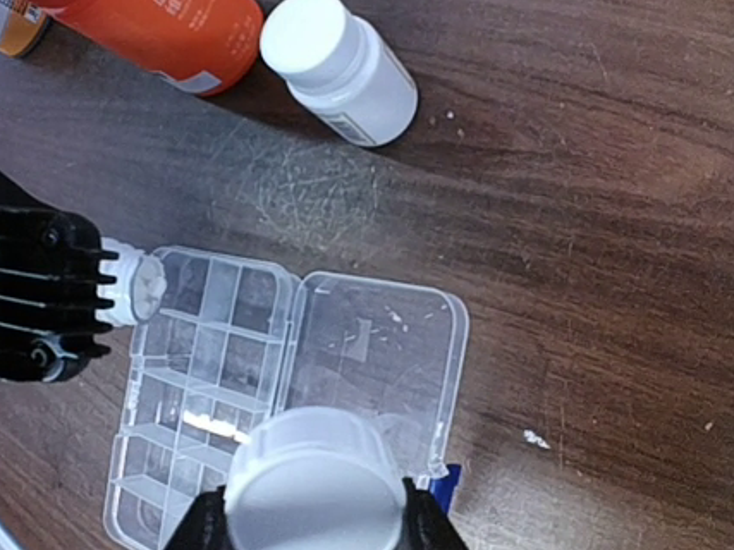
Prompt: Plotting raw top-origin pixel (x, y) centers on a standard y-up chart, which point sits nearer the chart's bottom, the small white bottle at x=334, y=59 or the white cap at x=315, y=492?
Response: the small white bottle

Prompt: With two side-by-side cameras at this spot, which would have the bigger pixel offset between views: the white cap at x=315, y=492 or the small white bottle at x=334, y=59?
Response: the white cap

Prompt: If two balls were rolled at equal speed straight from the camera, one to the small white bottle at x=334, y=59 and one to the white cap at x=315, y=492, which object would be hit first, the small white bottle at x=334, y=59 or the white cap at x=315, y=492?
Response: the white cap

